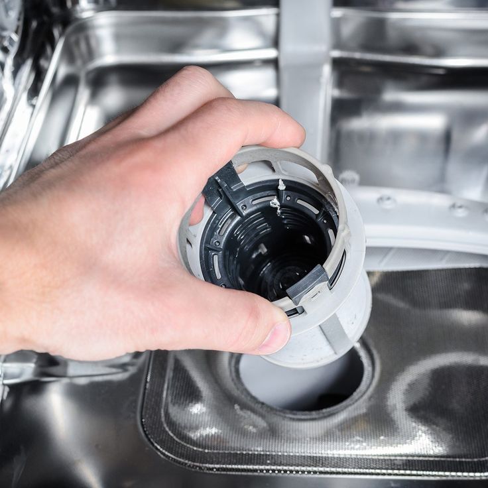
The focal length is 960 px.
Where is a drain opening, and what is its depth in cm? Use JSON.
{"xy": [302, 382], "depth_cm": 58.0}
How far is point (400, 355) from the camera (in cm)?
52.4
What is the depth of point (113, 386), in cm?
52.7
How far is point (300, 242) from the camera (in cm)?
48.6
